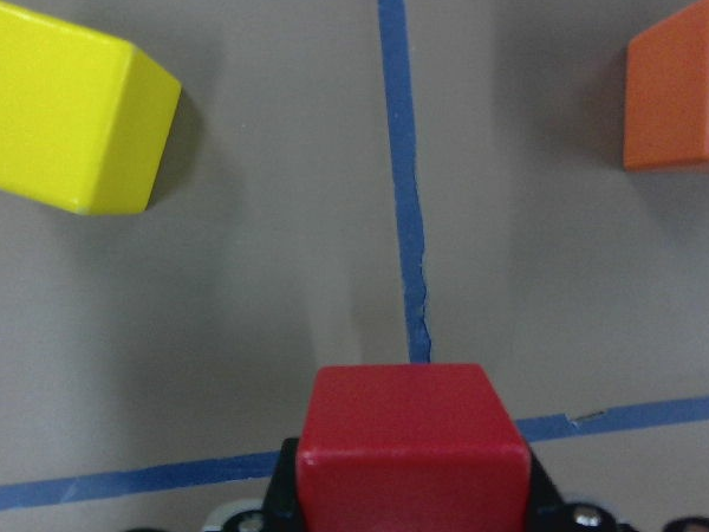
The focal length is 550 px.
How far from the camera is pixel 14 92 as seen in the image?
0.150m

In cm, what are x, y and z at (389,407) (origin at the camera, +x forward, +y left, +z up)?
(14.9, -0.9, -3.8)

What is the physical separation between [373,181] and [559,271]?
0.258 feet

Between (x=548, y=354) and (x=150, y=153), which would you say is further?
(x=548, y=354)

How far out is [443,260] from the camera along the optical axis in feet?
0.679

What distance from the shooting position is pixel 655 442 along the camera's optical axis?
0.710 ft

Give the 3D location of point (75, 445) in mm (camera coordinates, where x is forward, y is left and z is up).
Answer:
(209, 106, -68)

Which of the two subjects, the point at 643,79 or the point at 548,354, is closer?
the point at 643,79

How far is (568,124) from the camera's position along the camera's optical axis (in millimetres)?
204

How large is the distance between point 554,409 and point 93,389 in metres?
0.177

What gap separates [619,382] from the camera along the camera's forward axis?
0.701 ft

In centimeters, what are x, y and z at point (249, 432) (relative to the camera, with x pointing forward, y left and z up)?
(21.0, 4.0, -6.4)

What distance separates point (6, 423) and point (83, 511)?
4.4cm

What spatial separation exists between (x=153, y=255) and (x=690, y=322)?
8.17 inches

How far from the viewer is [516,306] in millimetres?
210

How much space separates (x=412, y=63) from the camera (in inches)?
7.88

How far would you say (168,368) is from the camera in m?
0.207

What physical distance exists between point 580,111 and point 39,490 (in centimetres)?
25.0

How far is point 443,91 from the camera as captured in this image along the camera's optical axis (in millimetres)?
202

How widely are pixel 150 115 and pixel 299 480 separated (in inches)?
4.71
